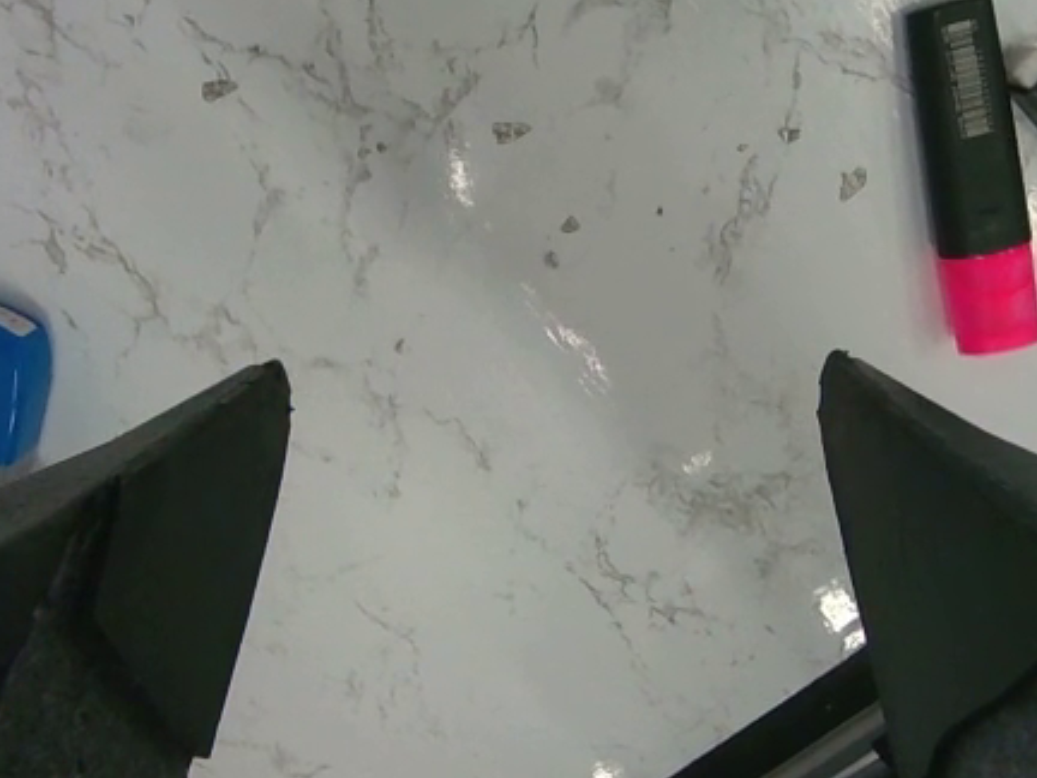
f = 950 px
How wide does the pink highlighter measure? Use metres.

0.025 meters.

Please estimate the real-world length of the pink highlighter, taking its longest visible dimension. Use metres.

0.104 meters.

